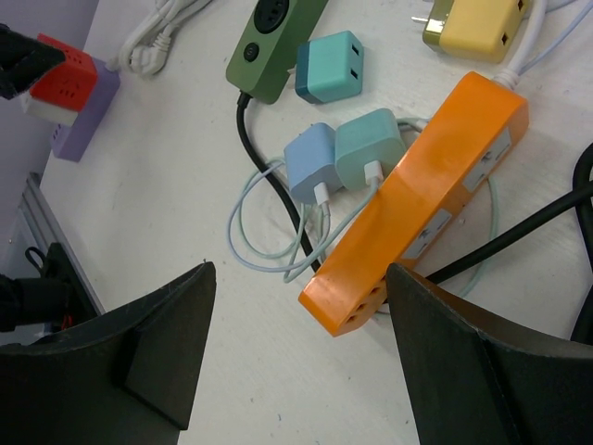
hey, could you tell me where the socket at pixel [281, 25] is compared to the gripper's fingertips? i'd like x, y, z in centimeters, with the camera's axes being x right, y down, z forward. (-1.6, -17.4, 12.8)
